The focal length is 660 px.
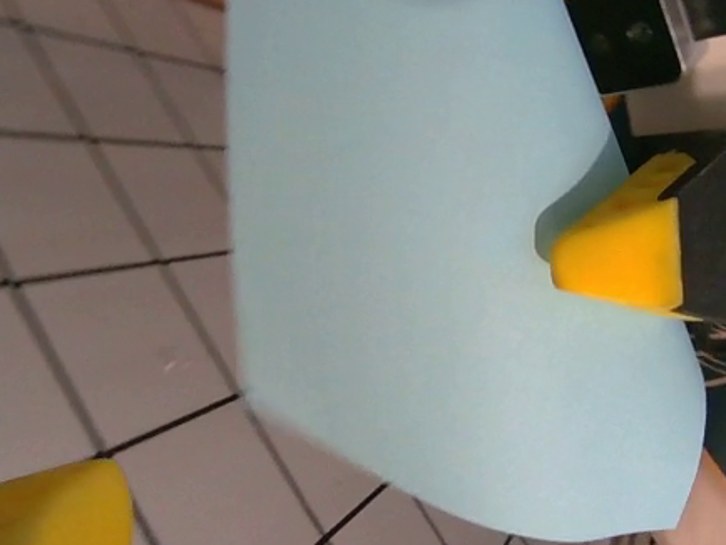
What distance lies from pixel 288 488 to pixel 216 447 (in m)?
0.053

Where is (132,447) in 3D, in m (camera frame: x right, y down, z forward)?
(-0.115, 0.088, 0.345)

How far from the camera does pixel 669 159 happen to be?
8.36 inches

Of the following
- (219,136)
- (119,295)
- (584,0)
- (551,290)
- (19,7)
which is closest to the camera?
(551,290)

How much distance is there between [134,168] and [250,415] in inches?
7.60

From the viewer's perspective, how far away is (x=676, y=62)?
227 mm

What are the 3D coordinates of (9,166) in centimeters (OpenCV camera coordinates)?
(-20.2, -6.1, 39.3)

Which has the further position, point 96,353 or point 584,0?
point 96,353

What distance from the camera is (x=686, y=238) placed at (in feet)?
0.618

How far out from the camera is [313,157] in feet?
0.689

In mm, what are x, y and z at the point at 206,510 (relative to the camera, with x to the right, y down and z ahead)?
(-80, 123, 354)

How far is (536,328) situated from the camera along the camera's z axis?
8.17 inches

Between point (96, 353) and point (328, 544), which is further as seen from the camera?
point (328, 544)

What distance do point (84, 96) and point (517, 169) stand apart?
384 millimetres

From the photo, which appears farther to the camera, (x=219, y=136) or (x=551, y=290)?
(x=219, y=136)

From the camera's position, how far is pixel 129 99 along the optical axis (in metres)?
0.515

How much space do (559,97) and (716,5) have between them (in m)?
0.077

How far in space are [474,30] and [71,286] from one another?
0.280m

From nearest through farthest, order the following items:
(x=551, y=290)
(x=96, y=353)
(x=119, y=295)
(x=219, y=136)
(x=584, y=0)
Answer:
(x=551, y=290) < (x=584, y=0) < (x=96, y=353) < (x=119, y=295) < (x=219, y=136)

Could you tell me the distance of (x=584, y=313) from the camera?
0.684ft

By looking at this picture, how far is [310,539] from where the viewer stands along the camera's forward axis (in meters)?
0.392

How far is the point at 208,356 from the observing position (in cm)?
41.8

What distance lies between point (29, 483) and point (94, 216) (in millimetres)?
357
